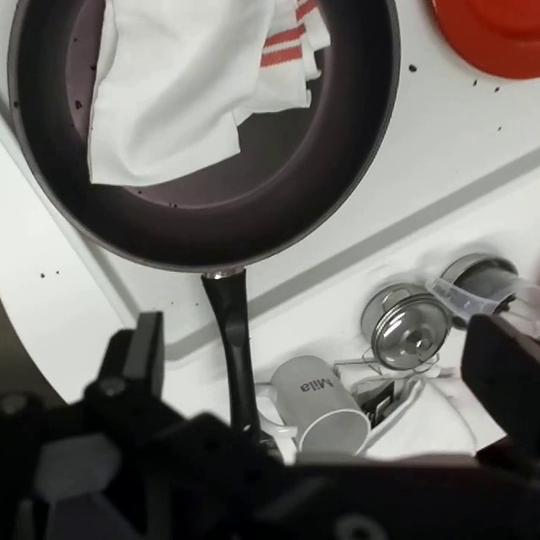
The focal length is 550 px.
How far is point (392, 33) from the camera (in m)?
0.431
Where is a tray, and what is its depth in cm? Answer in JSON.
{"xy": [482, 132], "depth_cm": 56.1}
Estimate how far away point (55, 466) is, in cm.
10.7
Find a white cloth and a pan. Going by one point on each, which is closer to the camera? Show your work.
White cloth: pixel (179, 58), depth ≈ 44.2 cm
Pan: pixel (202, 223), depth ≈ 50.5 cm
Depths: 44.2 < 50.5
Closer to the camera: white cloth
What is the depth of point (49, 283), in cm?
52.6
